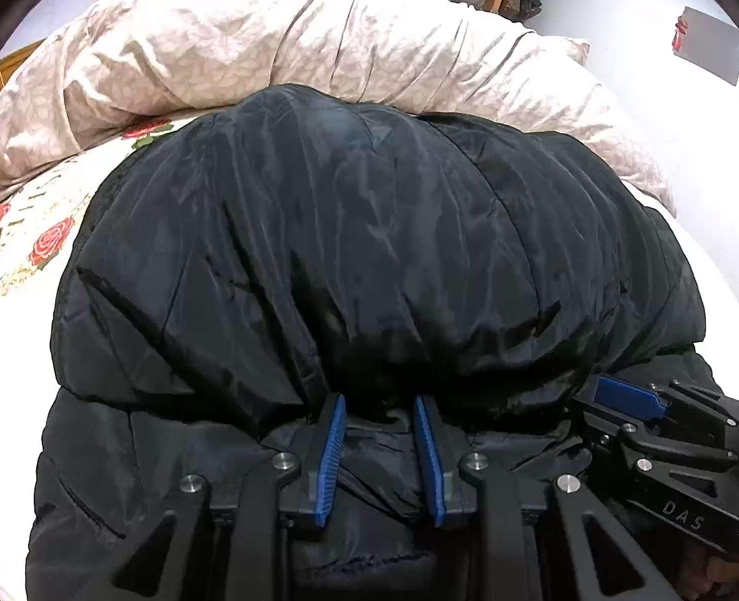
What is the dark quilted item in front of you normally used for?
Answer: It looks like a padded garment, which is normally worn to keep warm.
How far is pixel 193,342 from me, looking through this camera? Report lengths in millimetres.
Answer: 87
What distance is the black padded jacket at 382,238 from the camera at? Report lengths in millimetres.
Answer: 105
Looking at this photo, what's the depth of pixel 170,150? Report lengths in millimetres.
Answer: 103
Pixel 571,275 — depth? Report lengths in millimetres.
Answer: 112
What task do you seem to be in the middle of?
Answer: I seem to be folding or handling a dark padded garment on a bed.
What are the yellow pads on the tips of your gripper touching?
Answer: The pads are blue, not yellow; they're at the black padded fabric.
